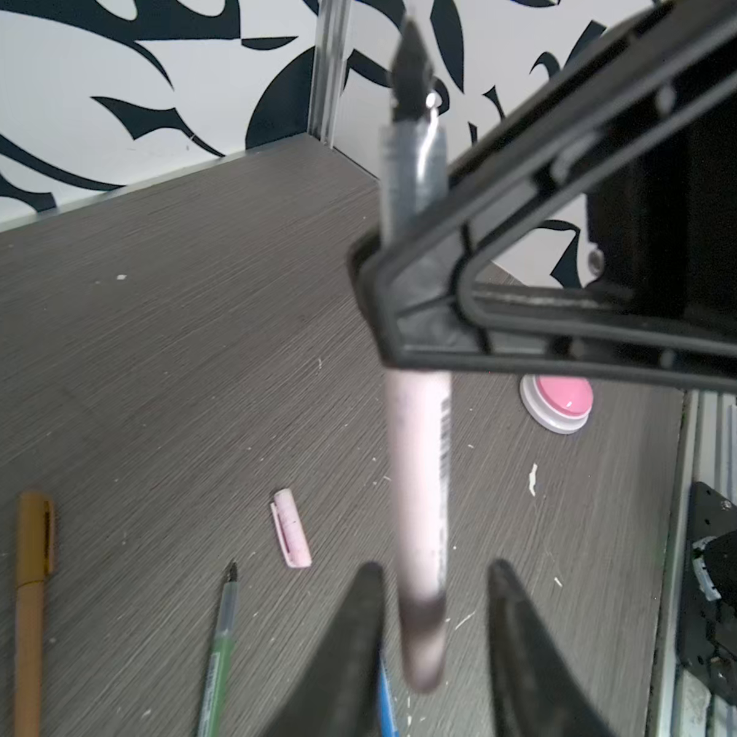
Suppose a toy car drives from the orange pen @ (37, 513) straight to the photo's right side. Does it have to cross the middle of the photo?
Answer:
yes
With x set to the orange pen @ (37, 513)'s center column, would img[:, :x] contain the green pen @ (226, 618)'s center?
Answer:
no
